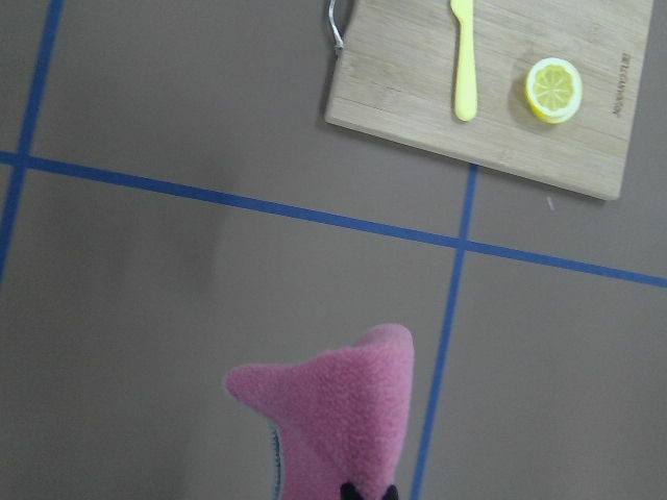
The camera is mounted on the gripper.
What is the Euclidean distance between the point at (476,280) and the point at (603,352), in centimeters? 17.7 cm.
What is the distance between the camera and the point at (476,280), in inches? 19.3 in.
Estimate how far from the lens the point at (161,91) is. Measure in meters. 0.414 m.
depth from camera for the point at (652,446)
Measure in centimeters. 54.9 cm.
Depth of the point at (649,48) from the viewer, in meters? 0.546 m.
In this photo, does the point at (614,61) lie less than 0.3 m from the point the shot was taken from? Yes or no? No.
